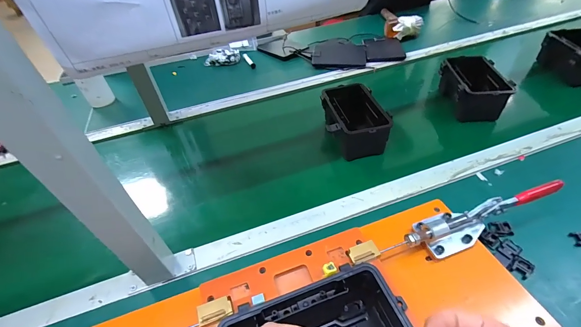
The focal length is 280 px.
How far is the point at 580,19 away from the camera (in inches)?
42.45

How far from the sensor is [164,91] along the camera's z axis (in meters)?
0.886

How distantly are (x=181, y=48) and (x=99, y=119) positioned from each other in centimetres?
72.1

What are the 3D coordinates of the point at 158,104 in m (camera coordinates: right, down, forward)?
(-0.337, -0.151, 0.721)

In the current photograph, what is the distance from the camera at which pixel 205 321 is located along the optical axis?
277 millimetres

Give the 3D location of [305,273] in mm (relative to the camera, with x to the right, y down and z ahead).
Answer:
(16, 120, 309)

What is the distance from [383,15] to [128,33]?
47.72 inches

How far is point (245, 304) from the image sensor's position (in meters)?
0.284

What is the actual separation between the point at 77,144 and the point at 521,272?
564mm

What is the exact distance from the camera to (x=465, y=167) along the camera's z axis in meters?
0.547

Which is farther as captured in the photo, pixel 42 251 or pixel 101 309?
pixel 42 251

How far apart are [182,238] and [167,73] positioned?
0.691m

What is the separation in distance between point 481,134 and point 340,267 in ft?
1.913

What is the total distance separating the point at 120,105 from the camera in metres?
0.879

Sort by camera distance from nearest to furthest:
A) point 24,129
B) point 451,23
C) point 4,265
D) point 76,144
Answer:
1. point 24,129
2. point 76,144
3. point 4,265
4. point 451,23

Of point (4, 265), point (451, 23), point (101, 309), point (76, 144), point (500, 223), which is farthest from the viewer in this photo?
point (451, 23)

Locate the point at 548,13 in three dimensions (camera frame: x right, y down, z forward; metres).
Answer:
(1.146, -0.664, 1.253)

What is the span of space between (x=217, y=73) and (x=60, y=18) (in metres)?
0.785

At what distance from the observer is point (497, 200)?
0.342m

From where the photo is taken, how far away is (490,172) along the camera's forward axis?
0.528m

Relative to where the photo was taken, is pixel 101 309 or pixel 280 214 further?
pixel 280 214

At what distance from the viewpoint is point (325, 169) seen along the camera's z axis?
66.3cm

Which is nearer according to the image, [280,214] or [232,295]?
[232,295]
